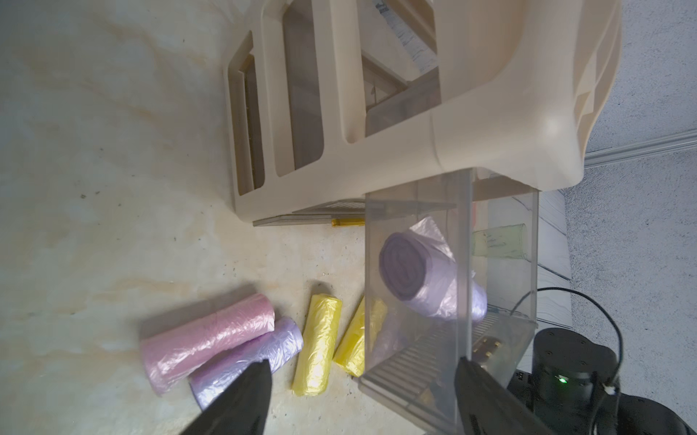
jaw tips to the pink roll at column 175, row 351 forward along the gripper's axis: 2.5 in
the purple roll at column 277, row 346 ahead of fingertips along the gripper's axis: 4.0 in
range to the beige organizer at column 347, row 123: 5.2 in
in-hand camera vertical offset from the gripper axis to the beige organizer: Up by 3.0 in
